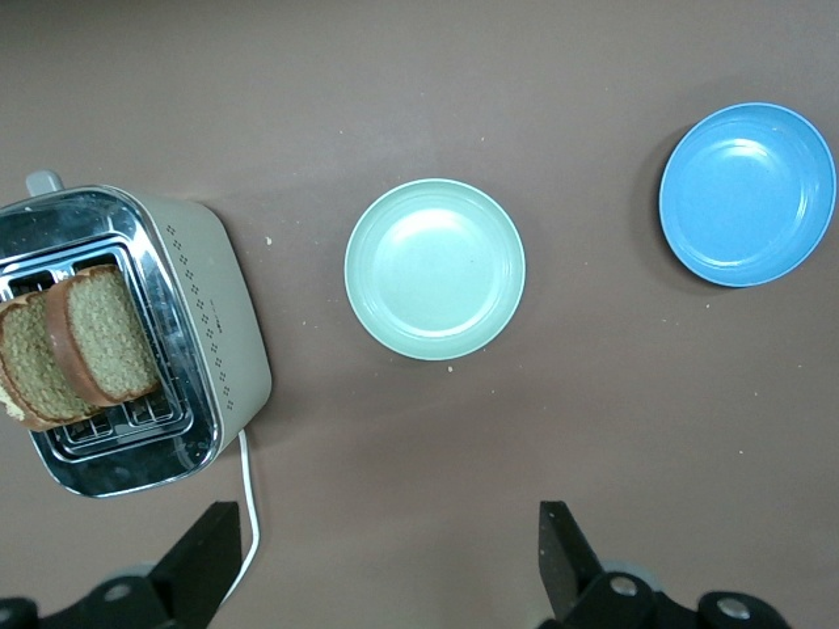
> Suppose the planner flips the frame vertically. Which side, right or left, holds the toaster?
left
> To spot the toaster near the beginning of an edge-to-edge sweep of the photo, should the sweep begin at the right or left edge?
left
